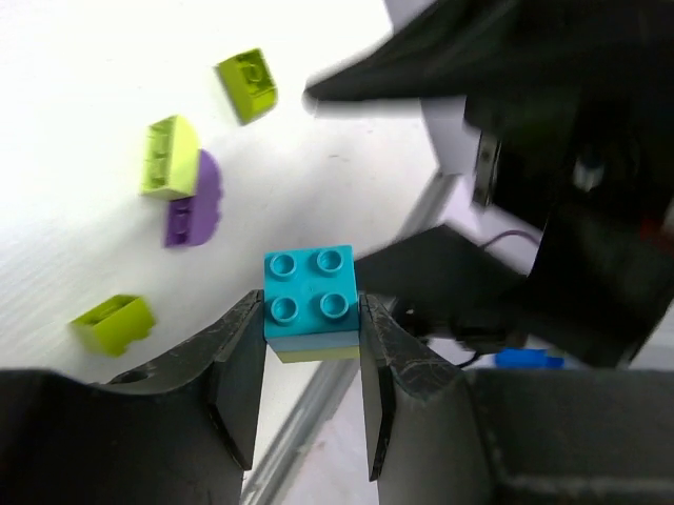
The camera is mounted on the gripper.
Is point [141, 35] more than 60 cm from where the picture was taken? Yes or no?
No.
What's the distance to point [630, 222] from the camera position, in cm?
About 14.5 cm.
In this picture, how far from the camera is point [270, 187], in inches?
About 14.0 in.
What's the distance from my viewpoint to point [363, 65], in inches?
About 5.1 in.
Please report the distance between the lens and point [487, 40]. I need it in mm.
About 130 mm.
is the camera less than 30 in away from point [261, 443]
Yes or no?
Yes.
